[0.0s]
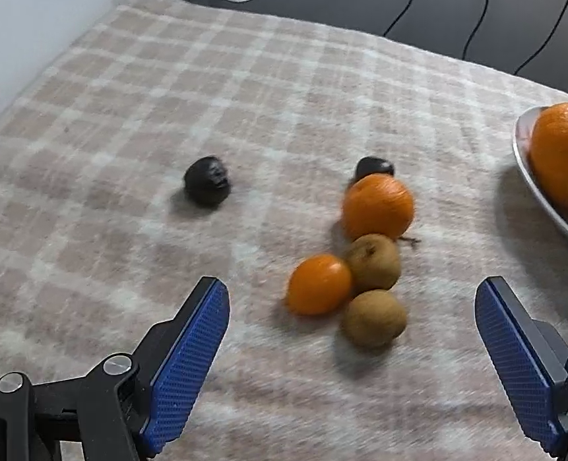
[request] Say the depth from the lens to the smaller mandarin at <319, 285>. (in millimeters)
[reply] 169 mm
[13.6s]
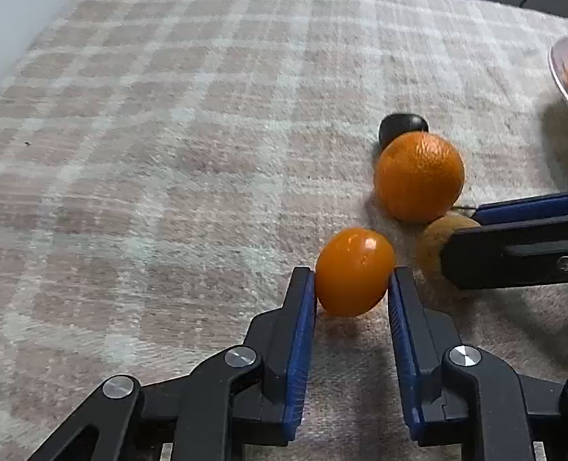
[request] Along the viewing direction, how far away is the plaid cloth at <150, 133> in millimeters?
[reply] 189 mm
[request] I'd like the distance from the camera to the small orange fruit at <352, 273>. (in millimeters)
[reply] 118 mm
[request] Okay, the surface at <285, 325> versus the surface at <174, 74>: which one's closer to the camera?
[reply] the surface at <285, 325>
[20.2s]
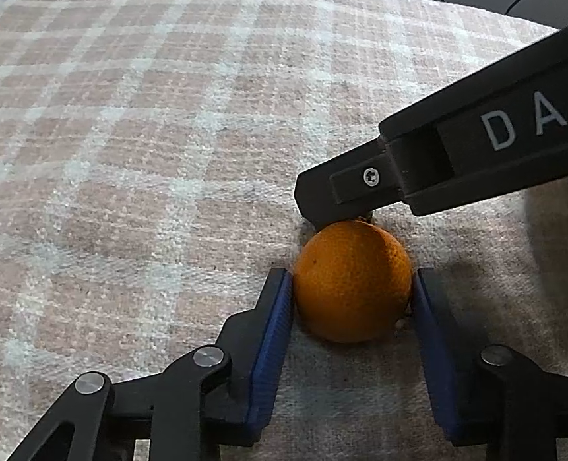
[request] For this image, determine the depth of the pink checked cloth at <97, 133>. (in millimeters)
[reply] 167 mm
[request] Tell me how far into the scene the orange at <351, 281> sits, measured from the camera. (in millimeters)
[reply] 108 mm
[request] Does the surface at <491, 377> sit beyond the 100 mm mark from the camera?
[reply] nope
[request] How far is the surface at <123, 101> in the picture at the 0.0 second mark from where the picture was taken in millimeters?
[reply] 255 mm
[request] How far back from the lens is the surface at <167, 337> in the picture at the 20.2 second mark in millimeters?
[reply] 122 mm
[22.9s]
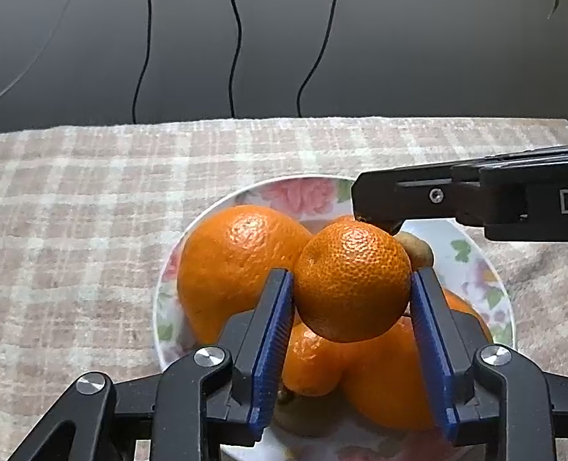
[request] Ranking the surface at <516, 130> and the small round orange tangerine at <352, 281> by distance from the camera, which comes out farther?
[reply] the surface at <516, 130>
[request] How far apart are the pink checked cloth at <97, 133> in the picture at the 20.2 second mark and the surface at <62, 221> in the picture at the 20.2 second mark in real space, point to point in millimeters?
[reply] 48 mm
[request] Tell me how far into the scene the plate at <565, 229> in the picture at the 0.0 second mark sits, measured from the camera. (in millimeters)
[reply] 183 mm
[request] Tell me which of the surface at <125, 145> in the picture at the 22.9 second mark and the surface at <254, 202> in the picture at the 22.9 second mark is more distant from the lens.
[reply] the surface at <125, 145> in the picture at the 22.9 second mark
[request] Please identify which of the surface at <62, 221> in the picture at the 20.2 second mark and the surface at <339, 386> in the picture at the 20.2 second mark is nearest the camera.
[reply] the surface at <339, 386> in the picture at the 20.2 second mark
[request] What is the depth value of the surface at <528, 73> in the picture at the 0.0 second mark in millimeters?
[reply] 470 mm
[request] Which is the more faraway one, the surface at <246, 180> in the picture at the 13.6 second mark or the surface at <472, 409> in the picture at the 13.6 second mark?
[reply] the surface at <246, 180> in the picture at the 13.6 second mark
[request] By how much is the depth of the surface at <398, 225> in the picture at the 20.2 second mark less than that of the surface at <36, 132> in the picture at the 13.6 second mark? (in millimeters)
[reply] 40 mm
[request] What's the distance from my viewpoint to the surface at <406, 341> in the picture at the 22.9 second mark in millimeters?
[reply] 137 mm
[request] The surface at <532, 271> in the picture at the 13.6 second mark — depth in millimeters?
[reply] 92 mm
